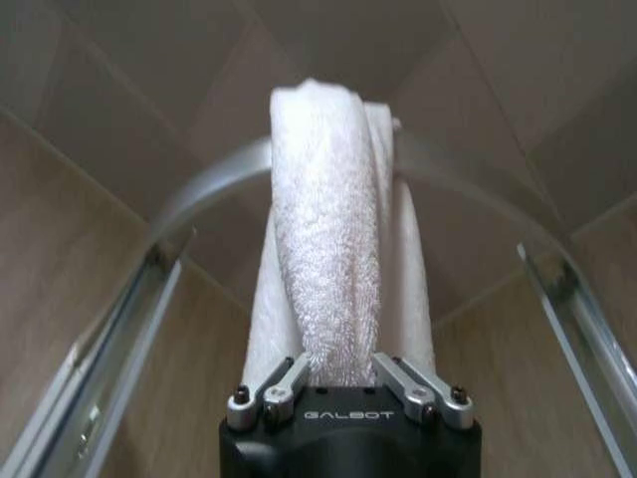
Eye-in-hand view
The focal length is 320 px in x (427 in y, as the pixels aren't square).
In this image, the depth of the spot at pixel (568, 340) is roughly 40.2 centimeters.
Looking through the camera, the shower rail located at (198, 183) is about 47.5 centimeters away.
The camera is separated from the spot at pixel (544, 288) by 45.9 centimeters.
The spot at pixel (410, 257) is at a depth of 31.9 centimeters.
